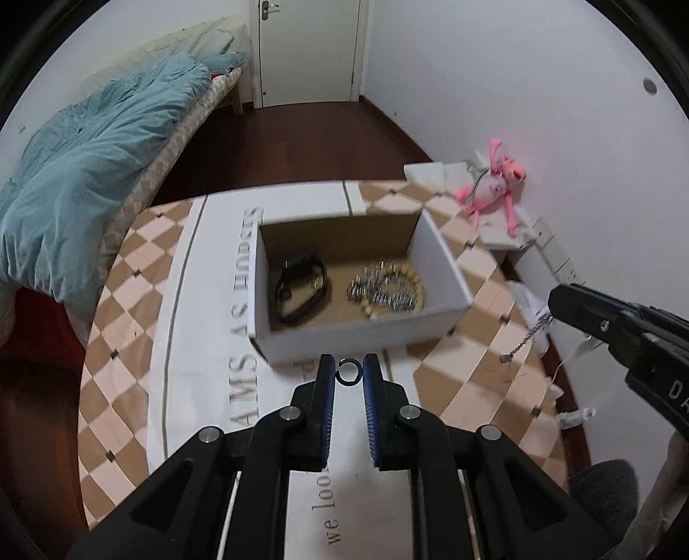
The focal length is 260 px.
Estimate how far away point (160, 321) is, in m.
0.250
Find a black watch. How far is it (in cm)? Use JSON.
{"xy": [300, 267], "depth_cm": 27.6}
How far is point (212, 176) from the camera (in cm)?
115.1
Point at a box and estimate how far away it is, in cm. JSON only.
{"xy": [348, 241], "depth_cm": 29.0}
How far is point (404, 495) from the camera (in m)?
0.179
